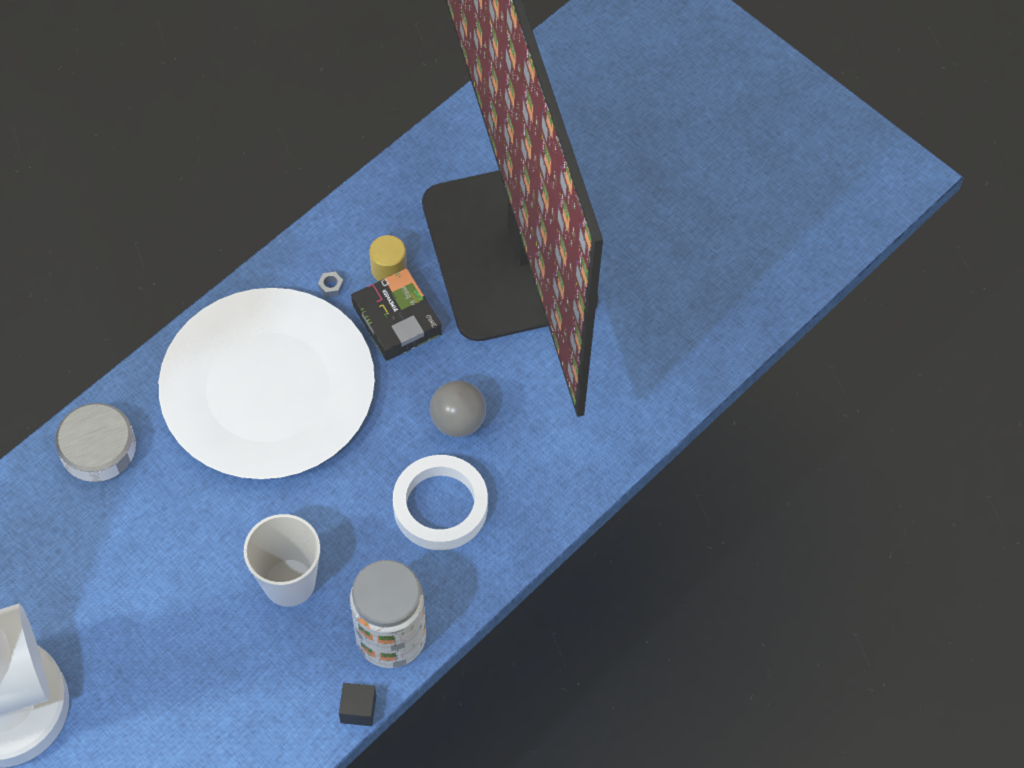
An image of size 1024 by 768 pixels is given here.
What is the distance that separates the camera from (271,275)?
2.319m

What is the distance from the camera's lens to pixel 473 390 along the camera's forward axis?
2190 mm

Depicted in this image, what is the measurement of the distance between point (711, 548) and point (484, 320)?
0.707 m

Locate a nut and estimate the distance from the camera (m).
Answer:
[327,279], 2.310 m

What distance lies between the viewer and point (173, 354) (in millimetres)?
2250

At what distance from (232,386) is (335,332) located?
13.3cm

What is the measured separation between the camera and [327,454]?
2194 mm

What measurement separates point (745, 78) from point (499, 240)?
394 mm

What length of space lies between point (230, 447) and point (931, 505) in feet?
3.762

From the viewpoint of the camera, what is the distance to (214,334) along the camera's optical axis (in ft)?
7.446

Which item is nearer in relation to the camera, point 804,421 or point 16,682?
point 16,682

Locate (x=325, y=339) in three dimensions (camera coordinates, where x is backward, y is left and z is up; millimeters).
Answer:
(-2270, 215, 51)

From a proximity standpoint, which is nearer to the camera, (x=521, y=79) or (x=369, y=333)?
(x=521, y=79)

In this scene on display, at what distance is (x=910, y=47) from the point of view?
3251 mm

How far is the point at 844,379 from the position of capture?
2.963 m

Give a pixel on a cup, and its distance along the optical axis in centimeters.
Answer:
(283,558), 214.5 centimeters

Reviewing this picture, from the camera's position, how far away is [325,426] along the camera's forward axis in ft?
7.280

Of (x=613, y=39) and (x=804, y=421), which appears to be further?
(x=804, y=421)

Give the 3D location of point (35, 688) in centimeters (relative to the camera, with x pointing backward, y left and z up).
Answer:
(-193.4, 46.9, -29.9)
